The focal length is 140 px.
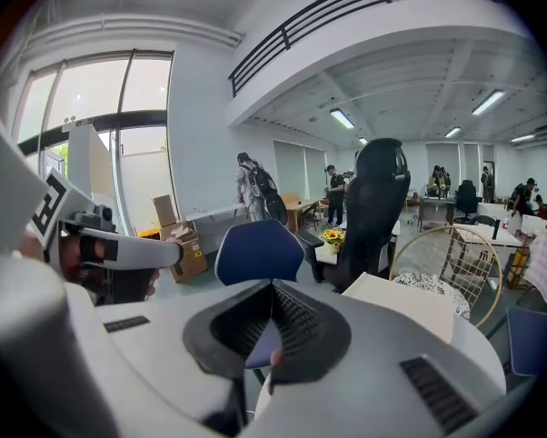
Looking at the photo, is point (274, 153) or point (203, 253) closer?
point (203, 253)

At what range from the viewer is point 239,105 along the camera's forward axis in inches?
78.17

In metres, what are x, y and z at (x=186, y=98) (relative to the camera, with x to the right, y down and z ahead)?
(-1.630, -2.226, 1.771)

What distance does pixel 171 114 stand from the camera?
5.523ft

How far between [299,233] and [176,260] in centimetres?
84.9

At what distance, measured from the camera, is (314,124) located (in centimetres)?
334.1

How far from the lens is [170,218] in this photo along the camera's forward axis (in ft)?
5.661

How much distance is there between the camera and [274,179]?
3373 millimetres

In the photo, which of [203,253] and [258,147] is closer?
[203,253]

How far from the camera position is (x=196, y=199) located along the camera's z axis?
7.293 ft

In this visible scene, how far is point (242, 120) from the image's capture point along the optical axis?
2.256m

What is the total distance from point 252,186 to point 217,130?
1.696 meters

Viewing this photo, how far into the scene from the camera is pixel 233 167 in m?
2.619

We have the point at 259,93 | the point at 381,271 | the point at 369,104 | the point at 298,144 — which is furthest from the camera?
the point at 298,144

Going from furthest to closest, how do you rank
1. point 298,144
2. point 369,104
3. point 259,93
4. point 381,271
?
point 298,144 → point 369,104 → point 259,93 → point 381,271

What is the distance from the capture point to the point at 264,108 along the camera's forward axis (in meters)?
2.346

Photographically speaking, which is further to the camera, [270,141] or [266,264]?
[270,141]

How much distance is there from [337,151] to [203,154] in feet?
16.872

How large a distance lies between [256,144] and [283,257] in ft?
9.755

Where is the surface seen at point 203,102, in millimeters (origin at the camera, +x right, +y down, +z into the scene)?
(-1365, -2261, 1989)

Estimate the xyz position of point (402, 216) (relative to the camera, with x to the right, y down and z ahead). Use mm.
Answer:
(3568, -34, 2964)

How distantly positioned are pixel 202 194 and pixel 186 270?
1335 millimetres

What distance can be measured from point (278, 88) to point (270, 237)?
203.5 cm
